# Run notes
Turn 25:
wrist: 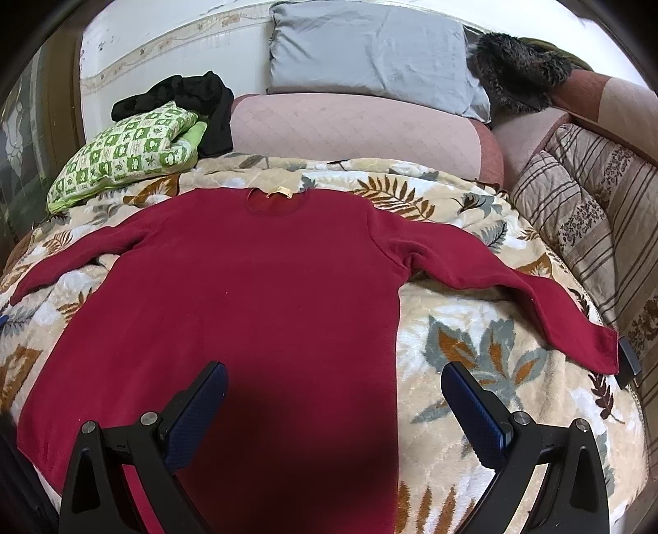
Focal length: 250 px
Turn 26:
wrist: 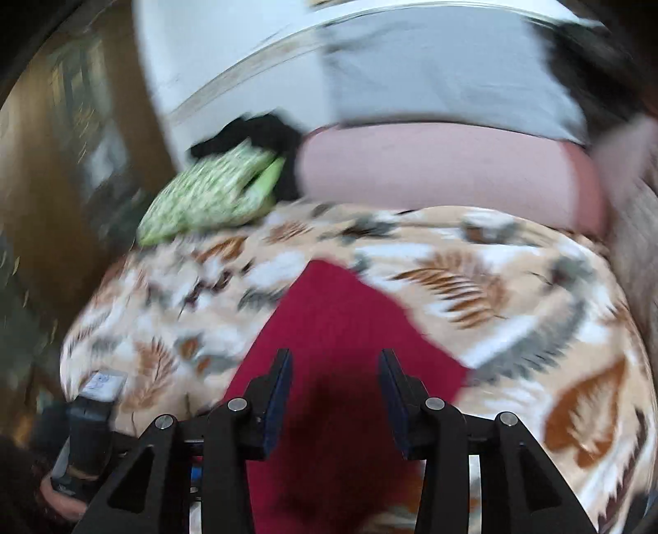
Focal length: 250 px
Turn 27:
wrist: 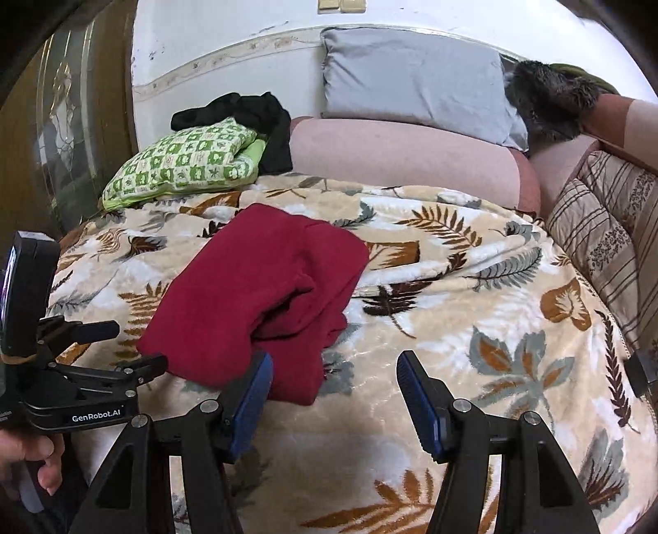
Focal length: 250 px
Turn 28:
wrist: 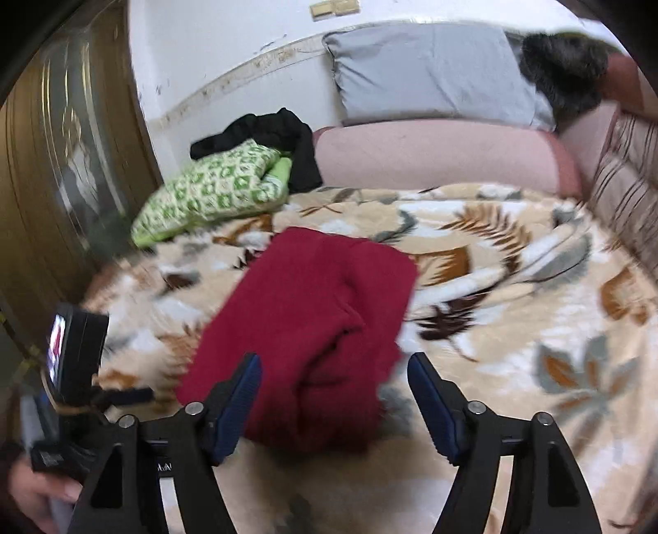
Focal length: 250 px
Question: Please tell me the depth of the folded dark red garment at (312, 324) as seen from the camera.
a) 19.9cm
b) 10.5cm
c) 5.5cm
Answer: a) 19.9cm

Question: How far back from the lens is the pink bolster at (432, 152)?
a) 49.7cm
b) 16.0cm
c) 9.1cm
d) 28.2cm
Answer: a) 49.7cm

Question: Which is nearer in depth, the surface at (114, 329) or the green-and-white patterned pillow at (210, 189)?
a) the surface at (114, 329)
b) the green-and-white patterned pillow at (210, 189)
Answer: a) the surface at (114, 329)

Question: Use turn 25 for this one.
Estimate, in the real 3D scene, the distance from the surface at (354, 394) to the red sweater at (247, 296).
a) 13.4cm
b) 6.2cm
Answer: a) 13.4cm

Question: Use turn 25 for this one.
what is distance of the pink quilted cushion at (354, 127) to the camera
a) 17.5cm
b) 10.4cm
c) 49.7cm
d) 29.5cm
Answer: c) 49.7cm

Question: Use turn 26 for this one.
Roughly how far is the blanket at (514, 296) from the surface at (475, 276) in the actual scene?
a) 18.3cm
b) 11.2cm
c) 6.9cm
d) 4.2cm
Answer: c) 6.9cm

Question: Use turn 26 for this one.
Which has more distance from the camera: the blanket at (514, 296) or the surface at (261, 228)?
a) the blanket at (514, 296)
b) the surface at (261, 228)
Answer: b) the surface at (261, 228)

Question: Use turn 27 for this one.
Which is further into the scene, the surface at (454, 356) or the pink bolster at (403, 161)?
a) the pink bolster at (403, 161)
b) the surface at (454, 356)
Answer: a) the pink bolster at (403, 161)

